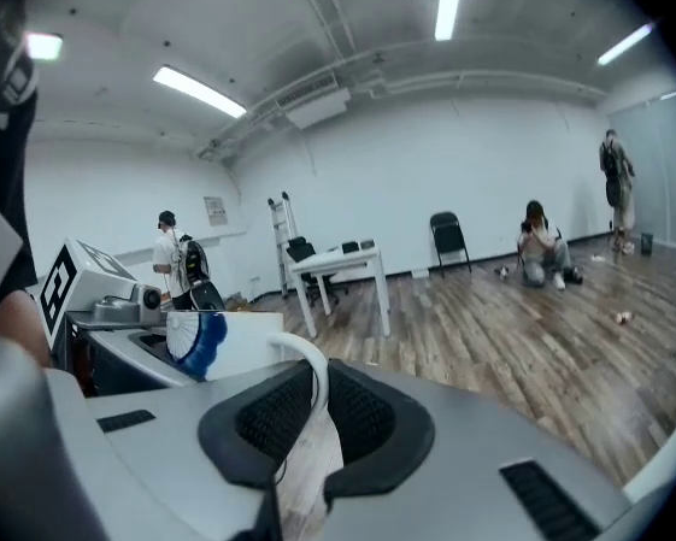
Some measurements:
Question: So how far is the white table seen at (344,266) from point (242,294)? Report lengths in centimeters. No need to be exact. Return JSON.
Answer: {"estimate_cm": 273}

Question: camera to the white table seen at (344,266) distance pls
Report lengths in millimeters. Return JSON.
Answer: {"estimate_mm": 1540}

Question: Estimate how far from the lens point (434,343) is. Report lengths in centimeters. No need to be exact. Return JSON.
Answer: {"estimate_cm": 129}

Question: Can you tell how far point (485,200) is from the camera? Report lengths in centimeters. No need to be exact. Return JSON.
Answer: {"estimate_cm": 246}

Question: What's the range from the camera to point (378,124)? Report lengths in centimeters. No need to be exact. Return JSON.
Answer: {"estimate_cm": 259}

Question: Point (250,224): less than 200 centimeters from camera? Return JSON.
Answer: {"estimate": false}

